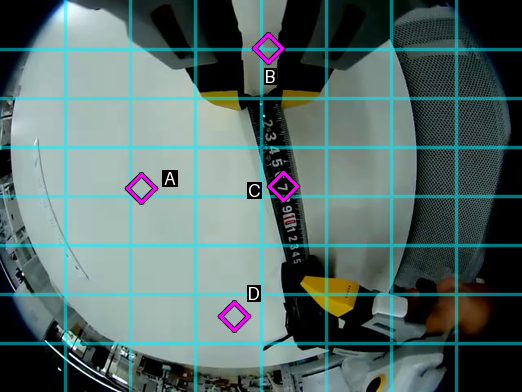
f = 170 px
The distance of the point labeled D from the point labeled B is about 320 millimetres.
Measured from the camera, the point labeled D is 199 millimetres away.
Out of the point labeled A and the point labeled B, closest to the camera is the point labeled B.
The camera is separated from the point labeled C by 128 millimetres.
